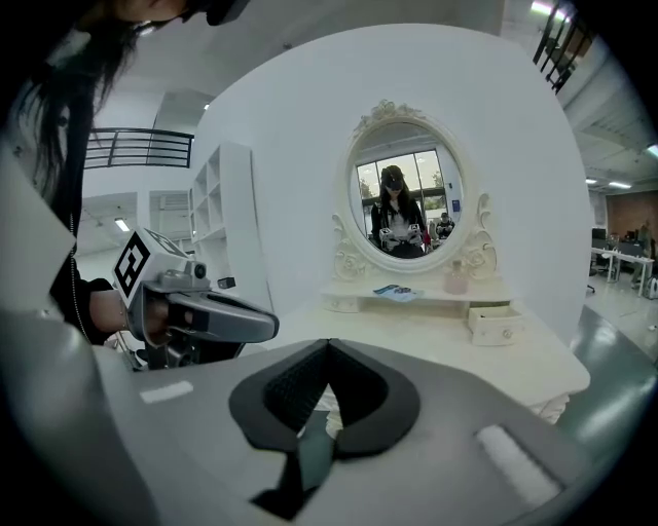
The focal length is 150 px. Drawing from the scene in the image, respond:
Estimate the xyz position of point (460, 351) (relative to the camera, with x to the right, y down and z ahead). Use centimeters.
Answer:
(32.5, 22.4, 28.7)

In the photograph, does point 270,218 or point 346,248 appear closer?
point 346,248

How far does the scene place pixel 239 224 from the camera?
963 millimetres

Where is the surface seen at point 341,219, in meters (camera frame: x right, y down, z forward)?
(0.052, -0.189, 0.662)

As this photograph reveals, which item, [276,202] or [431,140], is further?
[276,202]

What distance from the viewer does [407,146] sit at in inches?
19.55

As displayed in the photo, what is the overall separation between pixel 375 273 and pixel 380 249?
4.23 inches

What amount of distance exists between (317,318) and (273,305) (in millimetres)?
703

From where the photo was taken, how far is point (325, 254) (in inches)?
30.74

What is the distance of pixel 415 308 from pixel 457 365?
12.08 inches

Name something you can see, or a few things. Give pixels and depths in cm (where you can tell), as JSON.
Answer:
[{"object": "pink bottle", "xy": [455, 277], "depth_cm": 41.6}, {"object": "blue packet", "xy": [396, 292], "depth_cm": 51.1}, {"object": "small drawer", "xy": [494, 322]}, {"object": "oval mirror", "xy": [406, 190]}]

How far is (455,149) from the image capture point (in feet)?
1.249

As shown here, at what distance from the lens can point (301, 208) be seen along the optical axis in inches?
32.05

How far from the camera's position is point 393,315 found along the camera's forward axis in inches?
21.15

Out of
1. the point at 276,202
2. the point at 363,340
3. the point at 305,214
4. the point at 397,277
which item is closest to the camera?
the point at 363,340

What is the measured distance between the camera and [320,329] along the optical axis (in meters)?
0.529

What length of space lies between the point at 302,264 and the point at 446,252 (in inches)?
27.95

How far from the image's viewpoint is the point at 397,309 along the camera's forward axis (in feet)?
1.881
